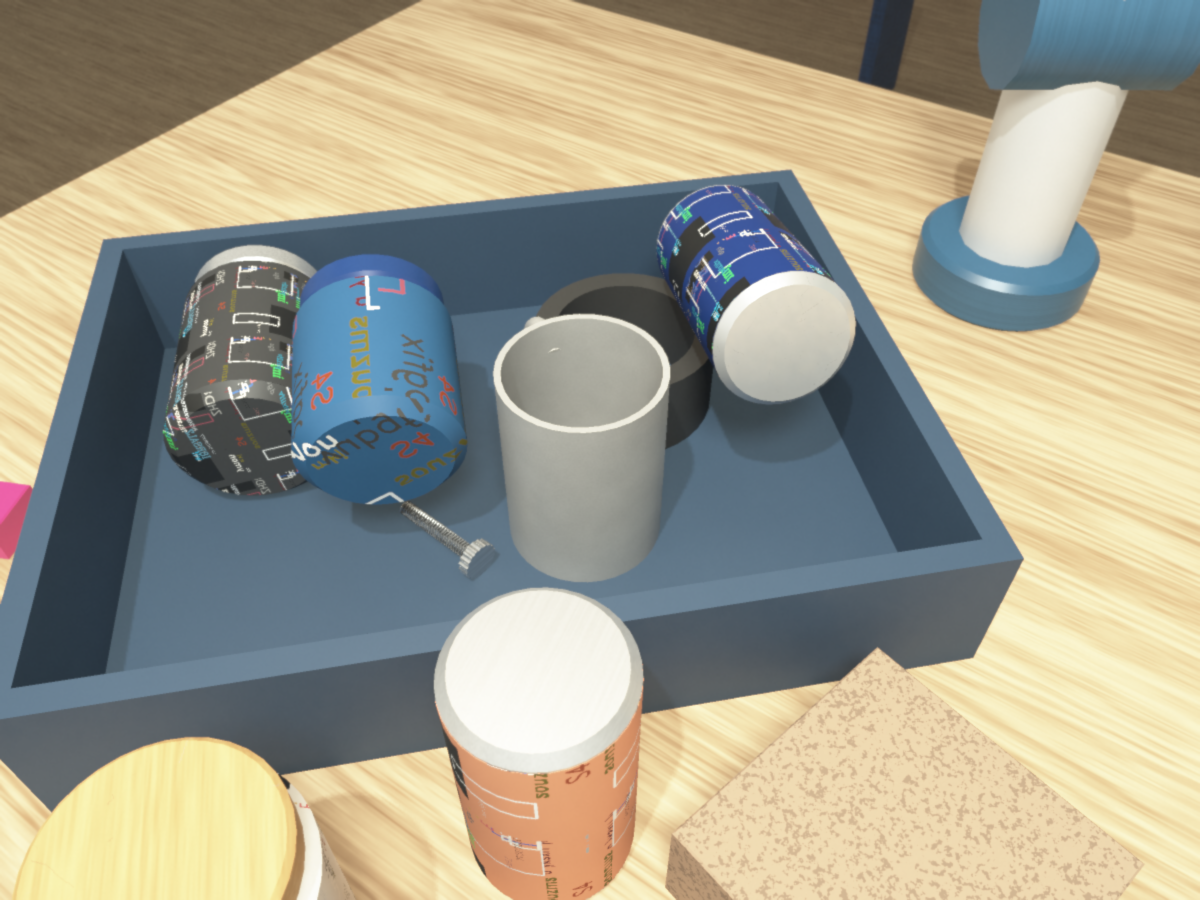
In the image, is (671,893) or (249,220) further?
(249,220)

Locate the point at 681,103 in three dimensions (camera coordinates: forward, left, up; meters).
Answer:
(0.810, -0.067, 0.285)

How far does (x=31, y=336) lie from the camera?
60.8cm

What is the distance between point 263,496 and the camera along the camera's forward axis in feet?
1.69

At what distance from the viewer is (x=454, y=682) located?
0.30 m

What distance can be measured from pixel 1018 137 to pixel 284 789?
50.0cm

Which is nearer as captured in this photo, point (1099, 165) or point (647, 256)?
point (647, 256)

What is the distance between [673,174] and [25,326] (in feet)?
1.47

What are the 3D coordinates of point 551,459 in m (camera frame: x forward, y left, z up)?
(0.416, 0.020, -0.004)

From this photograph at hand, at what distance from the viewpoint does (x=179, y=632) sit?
457 millimetres

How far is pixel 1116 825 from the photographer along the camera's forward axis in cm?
39.7

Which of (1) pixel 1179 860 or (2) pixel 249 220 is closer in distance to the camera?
(1) pixel 1179 860

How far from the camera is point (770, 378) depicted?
0.45 meters

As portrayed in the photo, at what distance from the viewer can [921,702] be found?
0.38 m

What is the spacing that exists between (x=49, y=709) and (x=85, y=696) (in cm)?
1.2

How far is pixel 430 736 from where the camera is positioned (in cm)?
41.2

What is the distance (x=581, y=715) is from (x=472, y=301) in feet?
1.20
